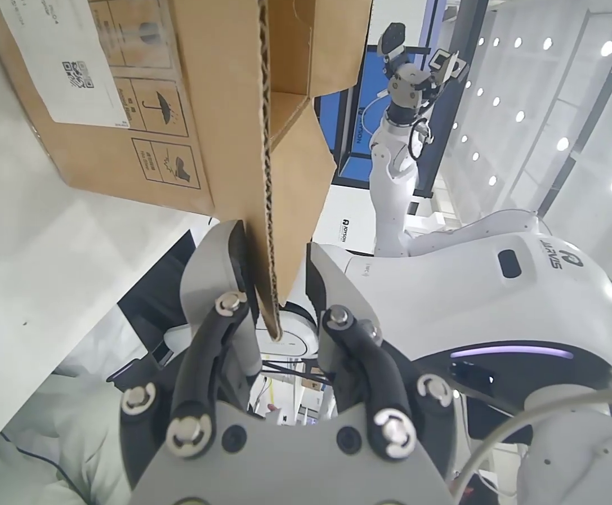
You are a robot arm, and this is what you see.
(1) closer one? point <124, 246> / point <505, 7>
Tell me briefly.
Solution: Point <124, 246>, by the look of it.
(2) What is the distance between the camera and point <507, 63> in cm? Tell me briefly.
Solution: Close to 453.0 centimetres.
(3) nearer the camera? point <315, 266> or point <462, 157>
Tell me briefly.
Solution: Point <315, 266> is nearer.
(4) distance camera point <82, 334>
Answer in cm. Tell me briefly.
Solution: I'd estimate 27.9 centimetres.
